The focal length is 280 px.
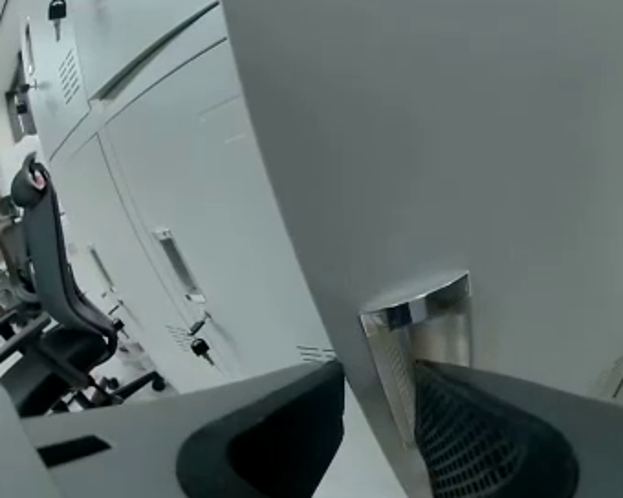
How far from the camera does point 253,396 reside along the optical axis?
8.2cm

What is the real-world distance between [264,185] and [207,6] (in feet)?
0.510

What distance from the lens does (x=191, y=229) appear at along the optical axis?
1.022ft

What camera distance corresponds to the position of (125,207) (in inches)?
14.16

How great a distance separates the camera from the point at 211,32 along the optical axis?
186 mm

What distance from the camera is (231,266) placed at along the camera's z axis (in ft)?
1.022

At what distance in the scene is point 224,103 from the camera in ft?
0.698

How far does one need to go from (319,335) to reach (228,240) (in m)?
0.143

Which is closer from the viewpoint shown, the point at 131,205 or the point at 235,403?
the point at 235,403

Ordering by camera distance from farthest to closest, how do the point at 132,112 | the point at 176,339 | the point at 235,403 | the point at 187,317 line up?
the point at 176,339 > the point at 187,317 > the point at 132,112 > the point at 235,403

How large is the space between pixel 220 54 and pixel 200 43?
0.025 m

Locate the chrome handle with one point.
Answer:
(418, 312)

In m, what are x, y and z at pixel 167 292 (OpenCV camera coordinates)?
(-0.219, 0.066, 0.417)

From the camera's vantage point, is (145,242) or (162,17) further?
(145,242)

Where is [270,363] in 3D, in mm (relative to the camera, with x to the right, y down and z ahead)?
(-62, 162, 389)

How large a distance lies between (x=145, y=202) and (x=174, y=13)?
0.212m

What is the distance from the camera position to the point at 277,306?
1.026 feet

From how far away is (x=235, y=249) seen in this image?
11.57 inches

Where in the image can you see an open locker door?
(473, 81)
